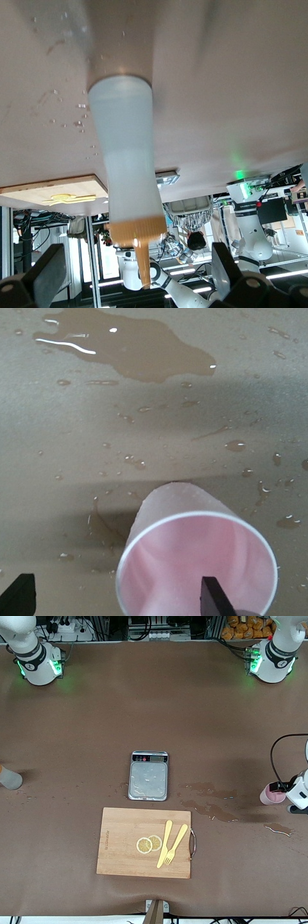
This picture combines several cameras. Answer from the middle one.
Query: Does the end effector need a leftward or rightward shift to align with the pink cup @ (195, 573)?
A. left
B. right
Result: B
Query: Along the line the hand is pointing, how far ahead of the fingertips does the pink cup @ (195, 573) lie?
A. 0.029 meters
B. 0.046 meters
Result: A
